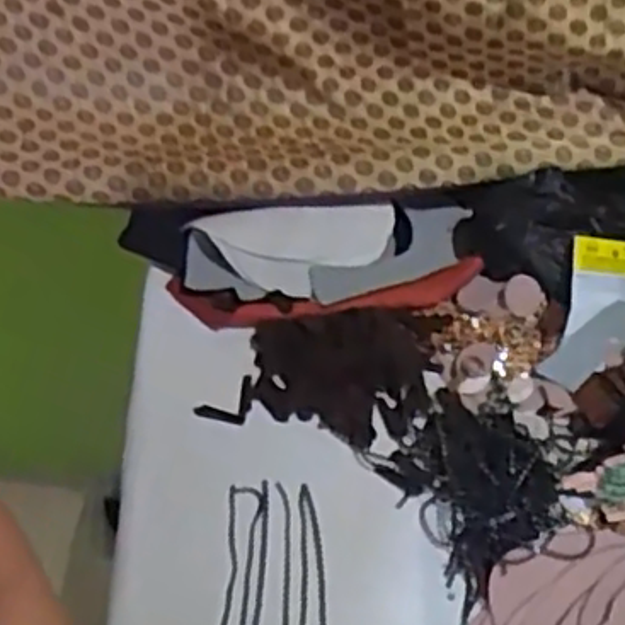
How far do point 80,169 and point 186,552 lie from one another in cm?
36.1

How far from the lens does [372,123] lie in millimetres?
952

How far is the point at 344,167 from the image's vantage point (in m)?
0.885

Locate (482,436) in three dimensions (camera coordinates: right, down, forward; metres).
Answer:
(0.135, 0.099, 0.770)

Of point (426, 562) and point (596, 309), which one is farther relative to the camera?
point (596, 309)

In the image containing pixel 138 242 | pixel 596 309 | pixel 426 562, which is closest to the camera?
pixel 426 562

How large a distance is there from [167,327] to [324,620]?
289 millimetres

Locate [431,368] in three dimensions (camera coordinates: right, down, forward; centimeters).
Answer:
(10.2, 4.8, 83.0)

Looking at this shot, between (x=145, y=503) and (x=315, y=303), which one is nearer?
(x=145, y=503)

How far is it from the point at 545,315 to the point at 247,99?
0.353 metres

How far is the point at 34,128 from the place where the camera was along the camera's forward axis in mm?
925

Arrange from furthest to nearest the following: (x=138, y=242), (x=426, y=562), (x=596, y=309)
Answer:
1. (x=138, y=242)
2. (x=596, y=309)
3. (x=426, y=562)

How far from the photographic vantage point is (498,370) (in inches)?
32.38

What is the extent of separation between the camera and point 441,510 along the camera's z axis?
29.51 inches

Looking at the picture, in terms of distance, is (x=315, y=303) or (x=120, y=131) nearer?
(x=315, y=303)

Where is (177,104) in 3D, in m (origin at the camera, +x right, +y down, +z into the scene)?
(-0.125, -0.195, 0.943)

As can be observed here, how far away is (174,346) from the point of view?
0.840m

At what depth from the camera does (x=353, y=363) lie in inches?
32.22

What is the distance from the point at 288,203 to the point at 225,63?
156 mm

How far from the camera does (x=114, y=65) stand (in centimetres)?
93.9

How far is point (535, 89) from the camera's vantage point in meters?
0.956

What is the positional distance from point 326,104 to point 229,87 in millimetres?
93

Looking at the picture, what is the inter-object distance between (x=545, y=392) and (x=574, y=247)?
12.4cm
